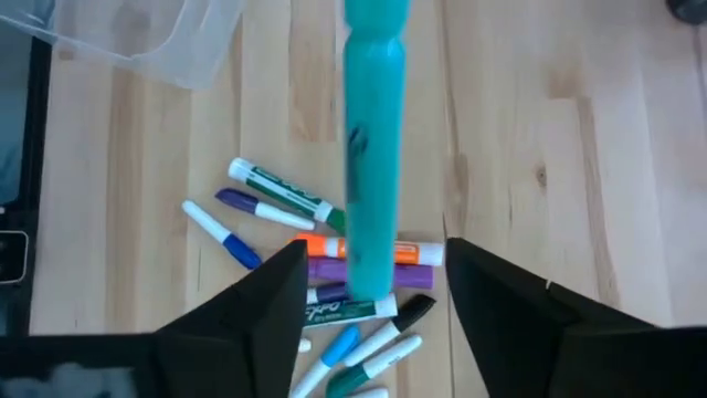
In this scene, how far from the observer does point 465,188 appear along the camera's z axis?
303mm

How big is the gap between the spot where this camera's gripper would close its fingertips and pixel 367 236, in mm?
11

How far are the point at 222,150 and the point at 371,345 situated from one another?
0.21m

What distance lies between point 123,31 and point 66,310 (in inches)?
10.24

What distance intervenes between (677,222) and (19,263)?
547mm

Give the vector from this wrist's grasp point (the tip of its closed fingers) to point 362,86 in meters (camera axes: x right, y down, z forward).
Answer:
(-0.008, -0.046, -0.020)

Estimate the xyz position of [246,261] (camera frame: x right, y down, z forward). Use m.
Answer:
(-0.087, 0.054, 0.299)

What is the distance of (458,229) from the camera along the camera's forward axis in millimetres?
300

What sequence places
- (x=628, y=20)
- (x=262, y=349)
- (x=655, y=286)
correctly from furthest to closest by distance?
(x=628, y=20), (x=655, y=286), (x=262, y=349)

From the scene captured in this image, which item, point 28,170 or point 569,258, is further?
point 28,170

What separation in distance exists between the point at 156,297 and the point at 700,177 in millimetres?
467

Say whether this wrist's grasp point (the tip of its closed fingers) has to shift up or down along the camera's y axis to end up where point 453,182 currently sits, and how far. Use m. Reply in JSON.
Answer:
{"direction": "up", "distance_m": 0.030}

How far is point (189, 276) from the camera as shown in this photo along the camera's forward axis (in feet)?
1.01

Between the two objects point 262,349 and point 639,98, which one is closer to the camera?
point 262,349

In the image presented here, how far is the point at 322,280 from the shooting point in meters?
0.30

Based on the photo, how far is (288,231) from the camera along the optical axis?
1.007 feet

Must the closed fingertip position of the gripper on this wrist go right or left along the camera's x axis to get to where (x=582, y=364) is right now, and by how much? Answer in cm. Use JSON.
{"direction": "right", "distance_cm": 2.5}

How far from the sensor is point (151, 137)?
32.5cm

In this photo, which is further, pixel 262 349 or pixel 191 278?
pixel 191 278

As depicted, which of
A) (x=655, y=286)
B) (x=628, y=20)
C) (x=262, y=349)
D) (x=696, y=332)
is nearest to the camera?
(x=696, y=332)

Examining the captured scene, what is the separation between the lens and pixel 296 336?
0.09m

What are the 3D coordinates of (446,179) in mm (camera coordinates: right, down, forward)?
(81, -14, 305)

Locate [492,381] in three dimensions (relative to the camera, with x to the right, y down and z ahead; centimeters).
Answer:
(3.3, 4.3, 8.3)

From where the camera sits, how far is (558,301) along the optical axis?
67 millimetres

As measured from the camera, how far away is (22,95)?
33.8cm

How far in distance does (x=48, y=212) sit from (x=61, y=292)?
2.87 inches

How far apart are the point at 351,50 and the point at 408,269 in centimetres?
22.3
